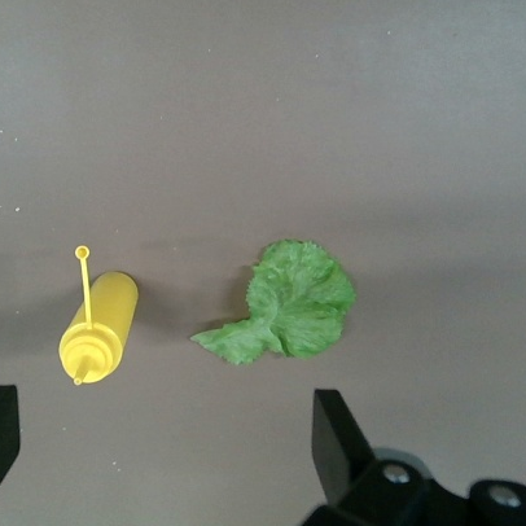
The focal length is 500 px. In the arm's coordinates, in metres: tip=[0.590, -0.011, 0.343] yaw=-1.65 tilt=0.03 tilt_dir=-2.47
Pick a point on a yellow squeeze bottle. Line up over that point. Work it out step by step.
Yellow squeeze bottle: at (92, 343)
Spot straight below the gripper: (182, 228)
Error right in the image: about -0.065 m
Error up in the image: about -0.060 m
Image right, in the arm's axes = (cos(yaw), sin(yaw)) = (cos(-1.65), sin(-1.65)) = (-0.079, -0.997)
Image up, in the arm's axes = (-sin(yaw), cos(yaw)) = (0.997, -0.079)
Move = error right * image right + error up * image up = -0.065 * (-0.079, -0.997) + (-0.060) * (0.997, -0.079) = (-0.055, 0.070) m
Target = tip + move = (0.590, -0.011) + (-0.055, 0.070) = (0.535, 0.059) m
Length of the move = sqrt((-0.055)^2 + 0.070^2) = 0.089 m
Lined up before the move (within 0.02 m)? 0.089 >= 0.02, so no
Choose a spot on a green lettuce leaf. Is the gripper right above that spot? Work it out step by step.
Green lettuce leaf: at (299, 292)
Spot straight below the gripper: (182, 228)
Error right in the image: about 0.119 m
Error up in the image: about -0.066 m
Image right, in the arm's axes = (cos(yaw), sin(yaw)) = (cos(-1.65), sin(-1.65)) = (-0.079, -0.997)
Image up, in the arm's axes = (-sin(yaw), cos(yaw)) = (0.997, -0.079)
Move = error right * image right + error up * image up = 0.119 * (-0.079, -0.997) + (-0.066) * (0.997, -0.079) = (-0.075, -0.113) m
Target = tip + move = (0.590, -0.011) + (-0.075, -0.113) = (0.515, -0.124) m
Length of the move = sqrt((-0.075)^2 + (-0.113)^2) = 0.136 m
Lined up (within 0.02 m)? 0.136 >= 0.02, so no
